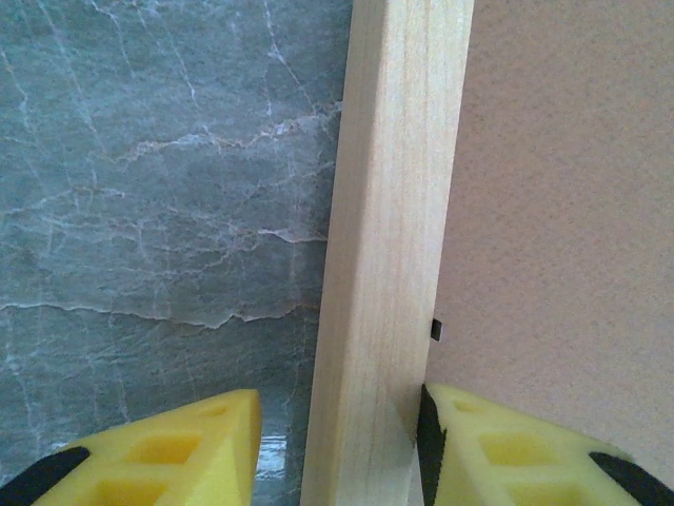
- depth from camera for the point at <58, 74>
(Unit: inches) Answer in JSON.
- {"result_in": 3.4}
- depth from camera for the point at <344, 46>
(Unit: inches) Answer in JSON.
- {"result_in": 3.9}
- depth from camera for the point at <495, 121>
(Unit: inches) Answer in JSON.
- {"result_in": 4.5}
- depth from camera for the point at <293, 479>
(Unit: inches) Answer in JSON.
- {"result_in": 4.4}
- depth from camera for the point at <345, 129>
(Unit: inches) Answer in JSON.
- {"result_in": 3.9}
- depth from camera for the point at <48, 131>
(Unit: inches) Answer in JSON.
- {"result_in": 3.4}
